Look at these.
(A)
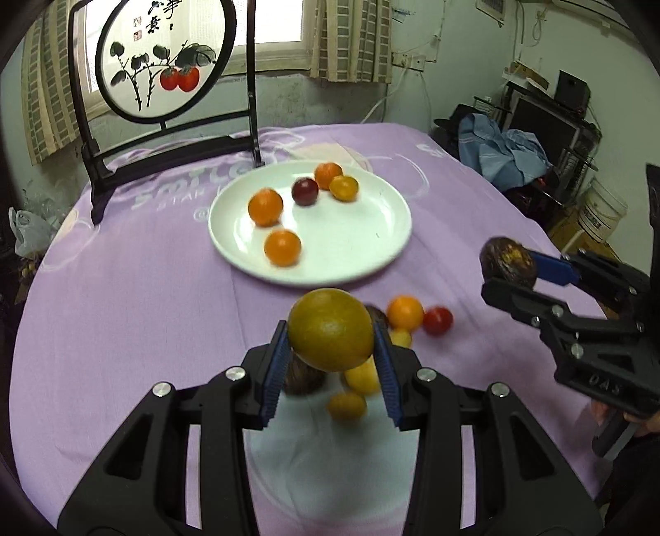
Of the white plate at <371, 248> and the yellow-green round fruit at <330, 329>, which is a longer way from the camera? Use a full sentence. Of the two, the white plate at <371, 248> and the yellow-green round fruit at <330, 329>, the farther is the white plate.
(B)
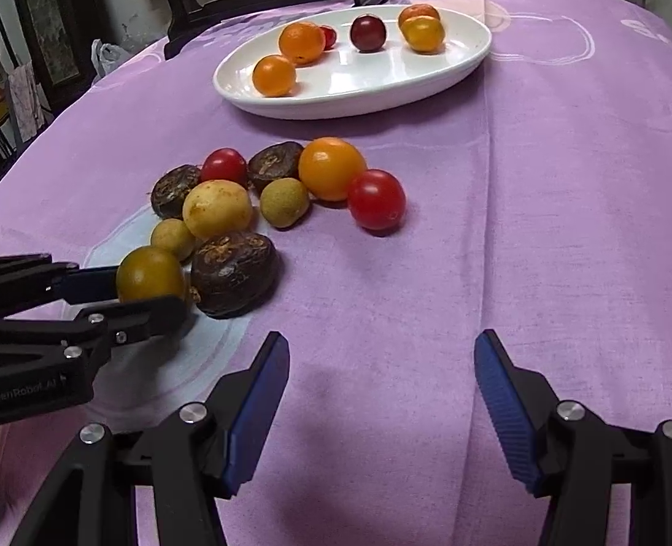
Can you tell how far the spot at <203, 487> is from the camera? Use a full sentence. The spot at <203, 487> lies at roughly 58 mm from the camera.
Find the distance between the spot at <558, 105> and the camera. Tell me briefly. The depth of the spot at <558, 105> is 215 mm.
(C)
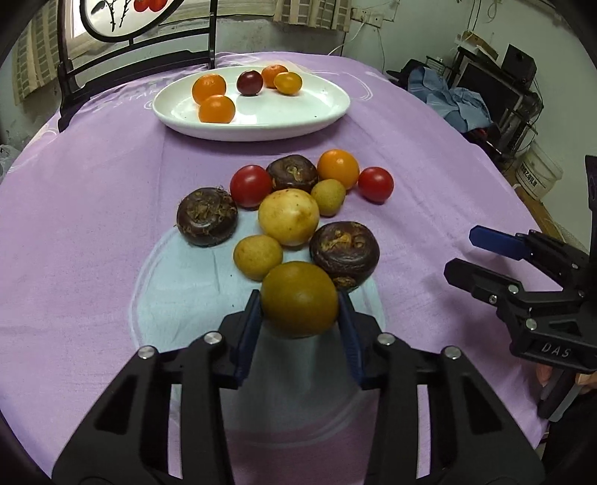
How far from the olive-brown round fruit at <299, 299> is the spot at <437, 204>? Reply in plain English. Straight-line distance, the spot at <437, 204> to the olive-brown round fruit at <299, 299>: 184 mm.
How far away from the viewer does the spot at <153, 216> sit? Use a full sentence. Measured from the camera, the spot at <153, 216> is 149 mm away.
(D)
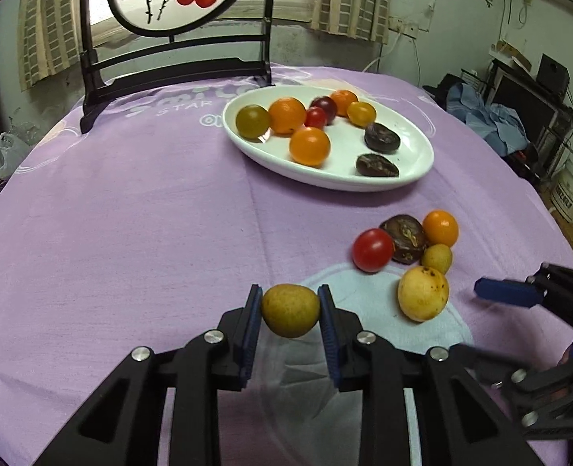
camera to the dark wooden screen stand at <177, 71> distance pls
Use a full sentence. In camera coordinates, the dark wooden screen stand at <177, 71> has a depth of 343 mm.
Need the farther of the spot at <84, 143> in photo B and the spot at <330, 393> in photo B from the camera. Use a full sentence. Comparing the spot at <84, 143> in photo B with the spot at <330, 393> in photo B, the object at greater depth is the spot at <84, 143> in photo B.
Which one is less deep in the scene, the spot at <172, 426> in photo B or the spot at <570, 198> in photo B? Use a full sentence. Weighing the spot at <172, 426> in photo B against the spot at <570, 198> in photo B for camera distance, the nearer is the spot at <172, 426> in photo B.
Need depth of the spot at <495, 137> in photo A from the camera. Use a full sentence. The spot at <495, 137> in photo A sits 901 mm from the camera.
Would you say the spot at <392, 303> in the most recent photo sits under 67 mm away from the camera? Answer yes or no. no
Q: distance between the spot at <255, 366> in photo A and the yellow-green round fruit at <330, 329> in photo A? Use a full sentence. The yellow-green round fruit at <330, 329> in photo A lies at a distance from the spot at <255, 366> in photo A of about 33 mm.
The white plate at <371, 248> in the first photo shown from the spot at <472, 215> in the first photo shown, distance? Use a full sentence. The Euclidean distance from the white plate at <371, 248> in the first photo shown to the spot at <472, 215> in the first photo shown measures 199 mm.
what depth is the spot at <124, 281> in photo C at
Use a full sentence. The distance from the camera to the spot at <124, 281> in photo C is 118 mm.
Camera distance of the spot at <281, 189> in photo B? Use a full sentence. The spot at <281, 189> in photo B lies at roughly 194 mm from the camera.
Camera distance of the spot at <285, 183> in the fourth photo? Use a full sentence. Measured from the camera, the spot at <285, 183> in the fourth photo is 220 mm away.
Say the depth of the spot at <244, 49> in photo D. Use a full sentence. The camera is separated from the spot at <244, 49> in photo D by 802 mm.
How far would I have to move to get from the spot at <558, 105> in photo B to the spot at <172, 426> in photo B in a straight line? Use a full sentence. Taking depth into account, the spot at <558, 105> in photo B and the spot at <172, 426> in photo B are 284 mm apart.
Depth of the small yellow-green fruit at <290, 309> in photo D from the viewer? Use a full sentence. The small yellow-green fruit at <290, 309> in photo D sits 104 mm from the camera.
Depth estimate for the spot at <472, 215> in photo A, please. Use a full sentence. The spot at <472, 215> in photo A is at a depth of 359 mm.
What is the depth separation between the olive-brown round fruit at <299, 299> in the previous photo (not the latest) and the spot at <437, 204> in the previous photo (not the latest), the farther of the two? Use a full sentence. The spot at <437, 204> in the previous photo (not the latest) is more remote from the camera than the olive-brown round fruit at <299, 299> in the previous photo (not the latest) by 102 mm.
